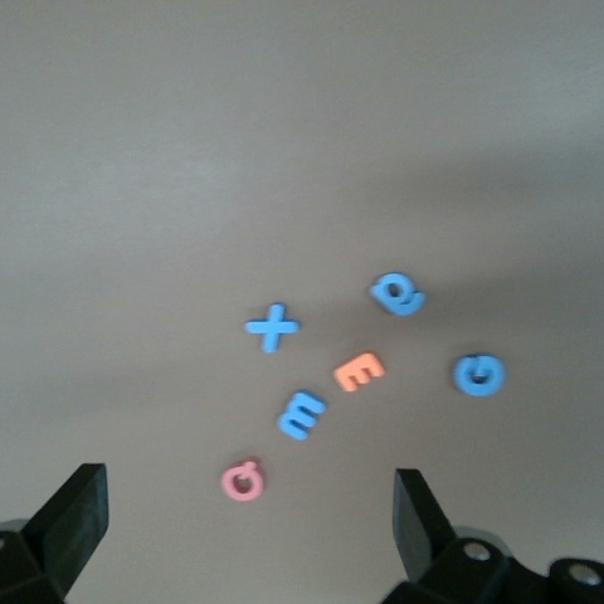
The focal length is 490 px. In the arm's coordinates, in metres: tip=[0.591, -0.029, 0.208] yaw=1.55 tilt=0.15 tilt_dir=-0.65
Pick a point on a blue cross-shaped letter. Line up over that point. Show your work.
Blue cross-shaped letter: at (273, 326)
Spot straight below the gripper: (293, 332)
Offset right in the image ~ -0.014 m
Offset up in the image ~ 0.005 m
Image right, in the arm's axes = (cos(yaw), sin(yaw)) = (cos(1.55), sin(1.55)) = (0.021, 1.000)
Image up, in the arm's axes = (-sin(yaw), cos(yaw)) = (-1.000, 0.021)
Move = offset right * image right + offset up * image up = -0.014 * (0.021, 1.000) + 0.005 * (-1.000, 0.021) = (-0.005, -0.014) m
Target = tip + move = (0.591, -0.029) + (-0.005, -0.014) = (0.586, -0.043) m
Distance to move = sqrt((-0.005)**2 + (-0.014)**2) = 0.015 m
Lined up already (within 0.02 m)? 0.015 < 0.02, so yes
